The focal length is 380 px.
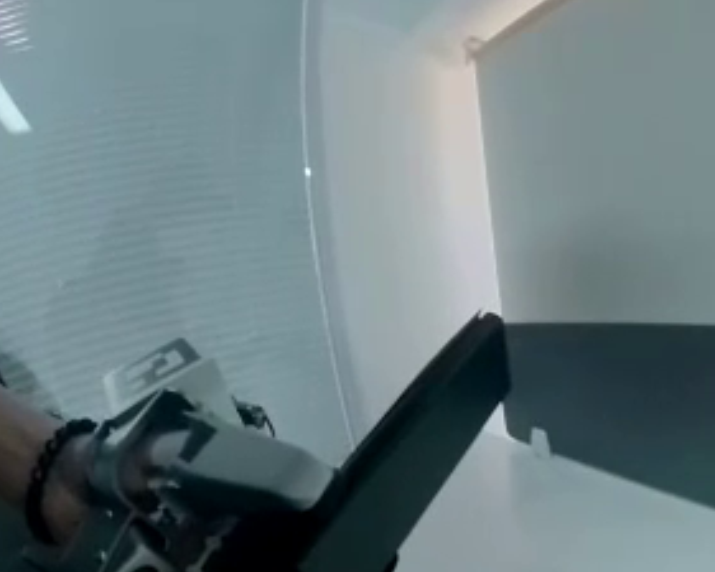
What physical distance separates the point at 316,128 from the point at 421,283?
461 millimetres

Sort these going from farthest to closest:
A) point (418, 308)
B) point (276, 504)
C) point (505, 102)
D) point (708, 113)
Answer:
point (418, 308) → point (505, 102) → point (708, 113) → point (276, 504)

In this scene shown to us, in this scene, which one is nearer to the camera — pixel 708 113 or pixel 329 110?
pixel 708 113

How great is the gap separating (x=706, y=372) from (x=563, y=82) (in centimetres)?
62.0

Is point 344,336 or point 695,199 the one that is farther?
point 344,336

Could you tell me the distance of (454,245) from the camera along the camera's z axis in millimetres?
1031

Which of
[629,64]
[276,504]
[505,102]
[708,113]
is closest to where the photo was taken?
[276,504]

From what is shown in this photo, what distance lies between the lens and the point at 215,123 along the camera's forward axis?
97.3 cm

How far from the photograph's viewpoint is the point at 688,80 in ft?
1.407

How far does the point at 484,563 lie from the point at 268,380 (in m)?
0.662

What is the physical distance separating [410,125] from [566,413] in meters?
0.828

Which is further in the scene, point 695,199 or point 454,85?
point 454,85

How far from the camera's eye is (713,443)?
1.012ft

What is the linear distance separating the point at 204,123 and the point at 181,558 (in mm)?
997

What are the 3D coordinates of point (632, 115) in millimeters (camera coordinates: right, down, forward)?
(419, -319, 535)

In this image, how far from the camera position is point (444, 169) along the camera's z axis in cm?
104.6

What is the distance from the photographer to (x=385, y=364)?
972 millimetres

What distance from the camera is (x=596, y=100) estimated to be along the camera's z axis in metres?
0.605

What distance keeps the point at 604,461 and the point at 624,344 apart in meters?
0.212

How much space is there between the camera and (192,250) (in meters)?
0.932

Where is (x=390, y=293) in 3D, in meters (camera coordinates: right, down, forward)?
(0.080, 0.018, 0.992)

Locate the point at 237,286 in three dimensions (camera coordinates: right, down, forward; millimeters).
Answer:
(-270, -5, 941)

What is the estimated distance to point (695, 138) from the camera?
428mm
